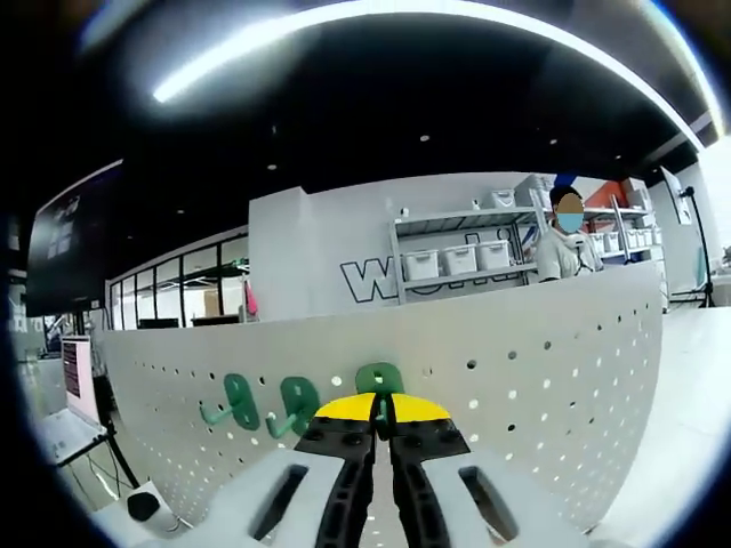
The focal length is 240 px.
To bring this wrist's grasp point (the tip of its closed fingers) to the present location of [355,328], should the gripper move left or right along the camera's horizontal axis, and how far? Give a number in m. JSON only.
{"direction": "left", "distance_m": 0.025}

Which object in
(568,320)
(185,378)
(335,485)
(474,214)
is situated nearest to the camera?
(335,485)

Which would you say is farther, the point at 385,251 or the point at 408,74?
the point at 385,251

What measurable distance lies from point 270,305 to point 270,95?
215.7cm

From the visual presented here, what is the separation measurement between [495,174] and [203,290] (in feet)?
15.962

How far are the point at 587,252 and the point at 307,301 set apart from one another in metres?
2.541

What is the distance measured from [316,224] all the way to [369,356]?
281.0 centimetres

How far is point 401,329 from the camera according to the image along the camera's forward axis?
0.128m

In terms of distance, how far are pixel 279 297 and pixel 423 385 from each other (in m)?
2.669

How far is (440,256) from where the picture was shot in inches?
83.77

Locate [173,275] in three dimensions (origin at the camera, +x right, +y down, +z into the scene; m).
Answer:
(-4.068, -0.095, 3.450)

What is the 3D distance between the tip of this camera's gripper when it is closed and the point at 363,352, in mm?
26

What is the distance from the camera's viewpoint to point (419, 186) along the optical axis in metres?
2.693

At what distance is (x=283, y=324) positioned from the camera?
0.135m

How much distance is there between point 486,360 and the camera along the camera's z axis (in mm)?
122

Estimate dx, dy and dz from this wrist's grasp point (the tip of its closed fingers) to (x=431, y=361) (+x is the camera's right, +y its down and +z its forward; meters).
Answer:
(0.017, -0.011, -0.003)

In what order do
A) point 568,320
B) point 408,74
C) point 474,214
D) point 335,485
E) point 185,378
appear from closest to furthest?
1. point 335,485
2. point 568,320
3. point 185,378
4. point 408,74
5. point 474,214

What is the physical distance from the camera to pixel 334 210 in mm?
2742

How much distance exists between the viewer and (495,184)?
263.5 cm

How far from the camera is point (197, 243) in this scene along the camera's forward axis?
134.59 inches

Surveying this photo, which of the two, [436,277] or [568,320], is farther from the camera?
[436,277]

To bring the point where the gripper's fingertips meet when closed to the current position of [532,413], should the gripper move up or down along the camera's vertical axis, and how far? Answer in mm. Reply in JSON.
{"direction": "down", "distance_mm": 31}

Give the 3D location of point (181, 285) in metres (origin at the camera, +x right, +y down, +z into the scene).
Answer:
(-3.763, 0.103, 3.421)

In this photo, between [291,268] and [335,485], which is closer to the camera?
[335,485]

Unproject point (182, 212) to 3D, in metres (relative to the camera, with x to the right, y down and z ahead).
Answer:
(-2.906, -0.994, 2.557)

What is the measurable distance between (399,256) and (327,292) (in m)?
1.010

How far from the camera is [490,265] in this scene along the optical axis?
2049 mm
